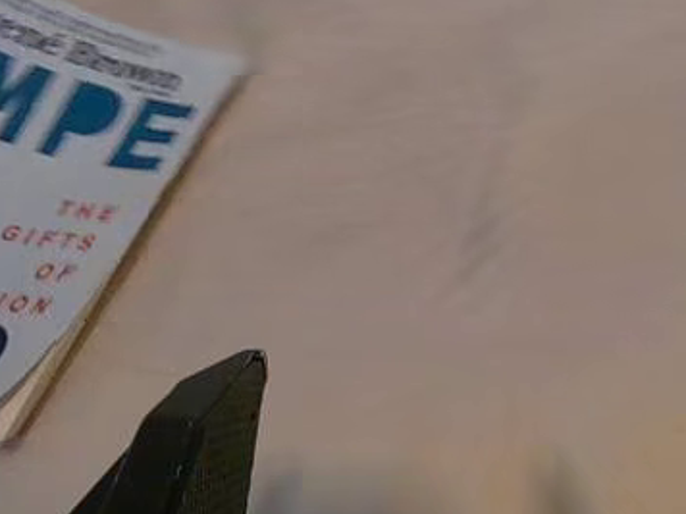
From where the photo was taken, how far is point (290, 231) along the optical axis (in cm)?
27.1

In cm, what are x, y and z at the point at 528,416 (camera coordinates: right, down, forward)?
(5.1, 4.4, 21.1)

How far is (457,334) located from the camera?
0.235 metres

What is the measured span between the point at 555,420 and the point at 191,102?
0.192 meters

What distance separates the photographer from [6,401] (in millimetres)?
248

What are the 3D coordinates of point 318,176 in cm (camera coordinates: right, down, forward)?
(-0.8, -3.0, 29.2)

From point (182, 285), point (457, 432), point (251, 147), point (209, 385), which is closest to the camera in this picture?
point (209, 385)

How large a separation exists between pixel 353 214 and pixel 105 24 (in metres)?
0.161

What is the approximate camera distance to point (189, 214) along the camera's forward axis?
0.287m

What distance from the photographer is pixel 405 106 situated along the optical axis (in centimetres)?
31.5

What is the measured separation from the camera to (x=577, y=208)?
26.0cm

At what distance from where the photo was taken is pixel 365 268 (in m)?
0.257

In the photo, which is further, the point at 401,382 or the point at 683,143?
the point at 683,143

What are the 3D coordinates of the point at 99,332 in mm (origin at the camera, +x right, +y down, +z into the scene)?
(-77, 24, 259)

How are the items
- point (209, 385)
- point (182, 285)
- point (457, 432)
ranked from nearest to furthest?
1. point (209, 385)
2. point (457, 432)
3. point (182, 285)

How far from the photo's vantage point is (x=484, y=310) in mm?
239

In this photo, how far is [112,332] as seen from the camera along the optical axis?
257 millimetres

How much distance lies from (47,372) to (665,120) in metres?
0.227

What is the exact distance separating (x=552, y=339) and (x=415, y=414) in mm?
47

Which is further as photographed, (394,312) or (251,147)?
(251,147)

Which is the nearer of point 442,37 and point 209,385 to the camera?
point 209,385

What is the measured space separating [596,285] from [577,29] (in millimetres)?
140

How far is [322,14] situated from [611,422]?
0.244 metres
